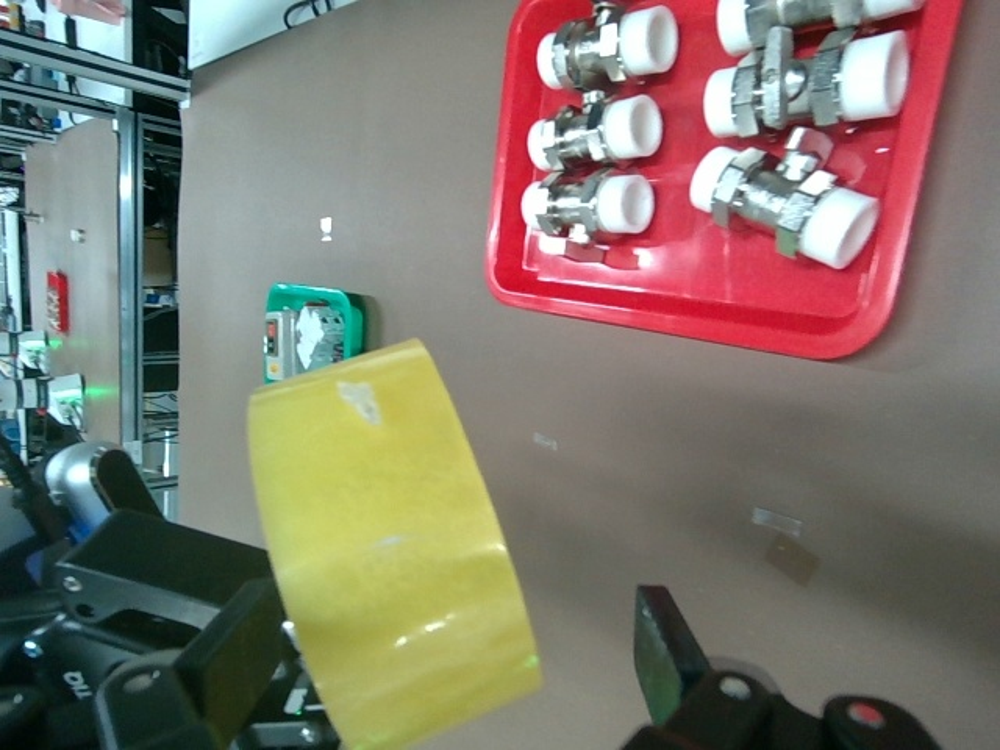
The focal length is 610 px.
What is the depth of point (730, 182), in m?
0.356
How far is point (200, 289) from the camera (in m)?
1.261
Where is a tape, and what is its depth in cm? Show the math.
Location: (400, 592)
Opposite edges: (278, 585), (494, 513)
Apparent size = √((494 − 278)² + (585 − 513)²) = 228 px
Physical size ≈ 4.8 cm
Depth = focal length × physical size ÷ apparent size = 610 × 4.8 ÷ 228 = 12.8 cm
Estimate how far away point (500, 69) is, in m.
0.568
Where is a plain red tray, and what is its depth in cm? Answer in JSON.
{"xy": [707, 282], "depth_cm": 42.0}
